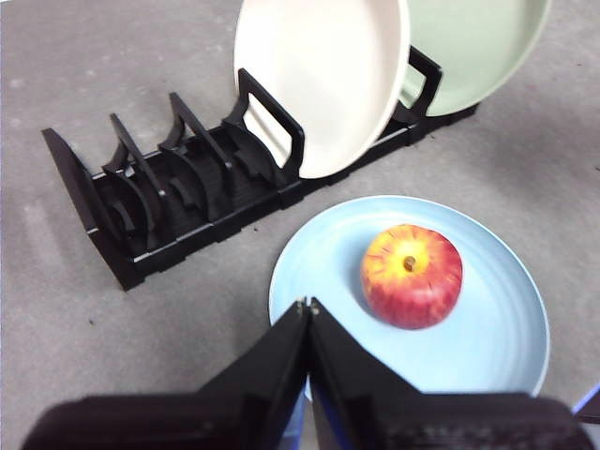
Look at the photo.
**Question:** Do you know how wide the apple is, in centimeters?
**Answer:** 6.8 cm

